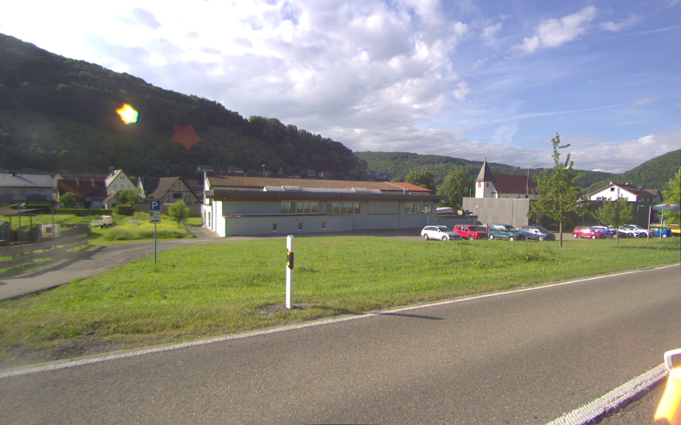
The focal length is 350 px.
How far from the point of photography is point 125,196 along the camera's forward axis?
79295 millimetres

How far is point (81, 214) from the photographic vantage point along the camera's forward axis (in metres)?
60.5

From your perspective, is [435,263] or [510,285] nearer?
[510,285]

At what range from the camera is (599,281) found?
796cm

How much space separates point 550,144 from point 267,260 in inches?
777

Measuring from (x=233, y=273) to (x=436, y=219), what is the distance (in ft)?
151

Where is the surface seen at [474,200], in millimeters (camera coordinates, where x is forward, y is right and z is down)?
(67482, 25393, -2634)

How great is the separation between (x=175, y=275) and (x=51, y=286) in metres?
2.84

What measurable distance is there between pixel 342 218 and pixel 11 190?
240ft

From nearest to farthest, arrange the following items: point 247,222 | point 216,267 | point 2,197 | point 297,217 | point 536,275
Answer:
point 536,275
point 216,267
point 247,222
point 297,217
point 2,197

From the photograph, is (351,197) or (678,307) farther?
(351,197)

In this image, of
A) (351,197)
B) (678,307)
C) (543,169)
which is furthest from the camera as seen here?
(351,197)

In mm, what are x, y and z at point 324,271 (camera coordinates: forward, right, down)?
(11580, -638, 1794)

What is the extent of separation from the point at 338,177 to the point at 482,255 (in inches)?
2360

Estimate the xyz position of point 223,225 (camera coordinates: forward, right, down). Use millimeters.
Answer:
(36919, -12580, 1013)

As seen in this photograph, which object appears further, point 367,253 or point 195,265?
point 367,253

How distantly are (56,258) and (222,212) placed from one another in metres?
23.1

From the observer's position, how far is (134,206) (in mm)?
69591

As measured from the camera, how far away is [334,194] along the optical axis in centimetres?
4545

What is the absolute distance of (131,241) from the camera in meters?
28.2

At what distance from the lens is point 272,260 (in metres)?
15.0

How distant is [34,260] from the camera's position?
15.1 meters

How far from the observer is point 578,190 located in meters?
23.0
